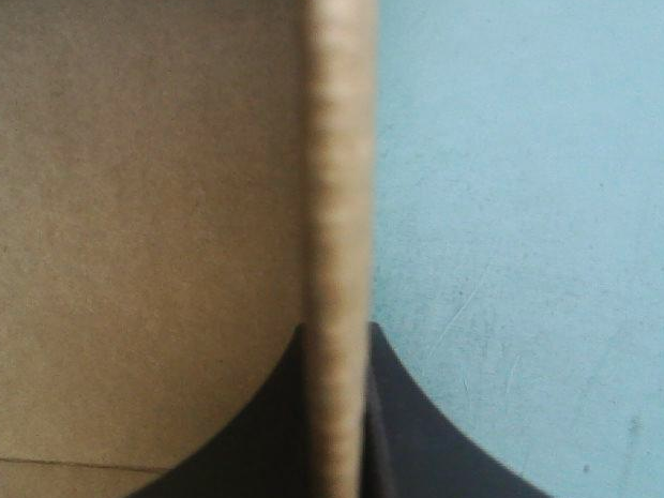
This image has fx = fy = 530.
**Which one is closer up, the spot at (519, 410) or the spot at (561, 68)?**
When the spot at (519, 410) and the spot at (561, 68) are compared by distance to the camera, the closer is the spot at (519, 410).

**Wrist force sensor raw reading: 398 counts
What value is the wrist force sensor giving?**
The wrist force sensor reads 398 counts.

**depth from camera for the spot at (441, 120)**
The distance from the camera to the spot at (441, 120) is 36.4 cm.

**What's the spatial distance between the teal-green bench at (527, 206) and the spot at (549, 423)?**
The estimated distance from the spot at (549, 423) to the teal-green bench at (527, 206) is 13.2 cm.

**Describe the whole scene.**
A blurry, light brown edge runs from top to bottom near the middle of the view, with flat brown cardboard to its left. A scuffed light blue surface fills the right side. A dark, pointed shape, probably the gripper, shows at the bottom.

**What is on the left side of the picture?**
brown cardboard

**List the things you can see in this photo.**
brown cardboard, light blue surface, dark gripper tip

